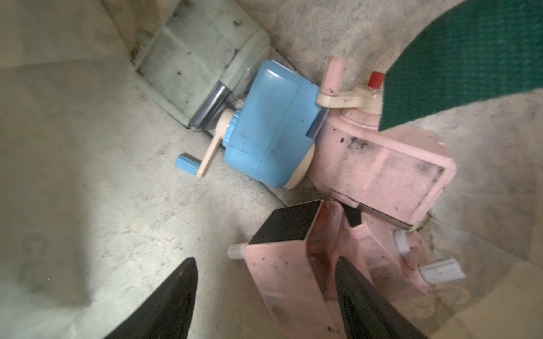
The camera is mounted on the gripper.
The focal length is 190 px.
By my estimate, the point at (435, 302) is 14.5 cm from the camera.
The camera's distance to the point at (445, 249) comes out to 16.6 cm.
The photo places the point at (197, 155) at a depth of 15.6 cm.
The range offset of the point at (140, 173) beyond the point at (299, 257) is 2.4 cm.
